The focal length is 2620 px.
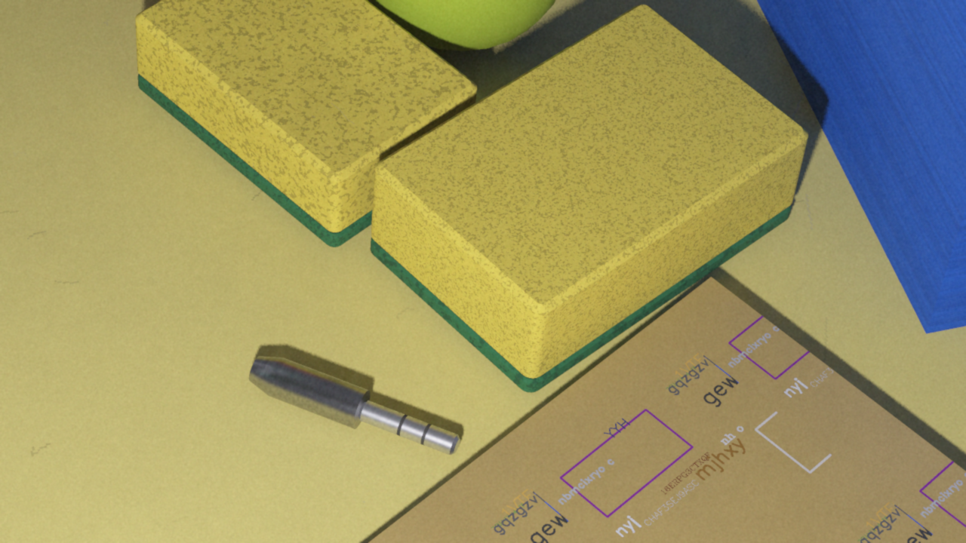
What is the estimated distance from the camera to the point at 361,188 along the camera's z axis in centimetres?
79.2

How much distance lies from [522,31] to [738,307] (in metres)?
0.123

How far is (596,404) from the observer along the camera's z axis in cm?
76.0

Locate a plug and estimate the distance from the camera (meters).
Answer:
(342, 402), 0.752 meters

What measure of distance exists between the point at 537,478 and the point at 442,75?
140 mm

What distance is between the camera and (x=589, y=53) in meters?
0.810

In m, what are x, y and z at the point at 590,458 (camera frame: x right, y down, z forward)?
(0.031, 0.053, 0.748)

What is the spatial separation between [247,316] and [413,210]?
61 mm

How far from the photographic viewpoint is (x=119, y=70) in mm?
846

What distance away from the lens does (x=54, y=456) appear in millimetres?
746

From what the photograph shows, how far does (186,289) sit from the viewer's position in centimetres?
78.9

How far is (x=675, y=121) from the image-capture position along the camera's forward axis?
2.605 feet

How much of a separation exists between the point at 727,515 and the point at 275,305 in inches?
5.99

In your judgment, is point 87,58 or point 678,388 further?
point 87,58

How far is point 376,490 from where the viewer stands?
746 mm

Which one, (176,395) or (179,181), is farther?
(179,181)

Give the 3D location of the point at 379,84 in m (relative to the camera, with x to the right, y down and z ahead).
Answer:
(-0.032, -0.058, 0.805)

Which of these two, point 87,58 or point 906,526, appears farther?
point 87,58
